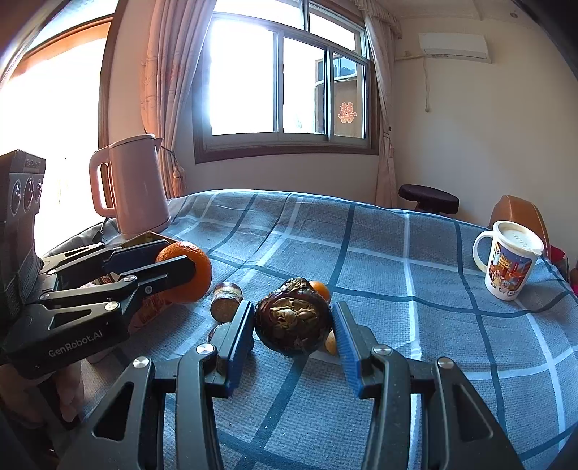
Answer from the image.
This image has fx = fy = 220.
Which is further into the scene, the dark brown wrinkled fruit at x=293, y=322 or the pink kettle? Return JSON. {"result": "pink kettle"}
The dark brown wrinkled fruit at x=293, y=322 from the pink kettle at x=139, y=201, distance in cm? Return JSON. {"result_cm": 47}
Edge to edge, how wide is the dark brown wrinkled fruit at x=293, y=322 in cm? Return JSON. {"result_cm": 4}
